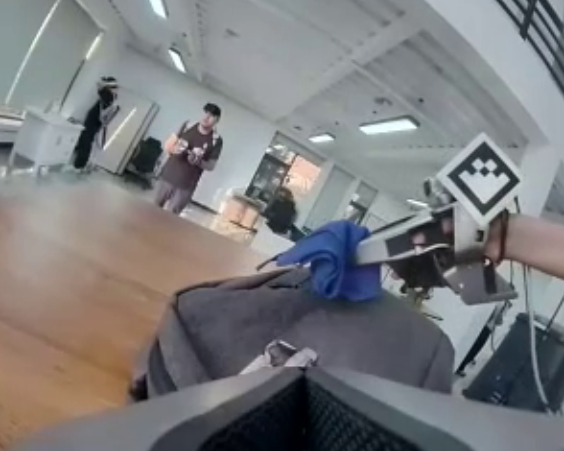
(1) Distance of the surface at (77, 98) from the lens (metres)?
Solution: 4.46 m
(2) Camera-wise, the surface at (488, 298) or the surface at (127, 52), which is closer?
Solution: the surface at (488, 298)
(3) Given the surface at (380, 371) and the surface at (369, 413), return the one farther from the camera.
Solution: the surface at (380, 371)
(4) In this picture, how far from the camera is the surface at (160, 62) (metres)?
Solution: 4.74 m
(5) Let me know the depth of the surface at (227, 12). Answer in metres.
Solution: 2.94 m
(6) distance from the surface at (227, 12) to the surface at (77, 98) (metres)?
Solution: 3.43 m
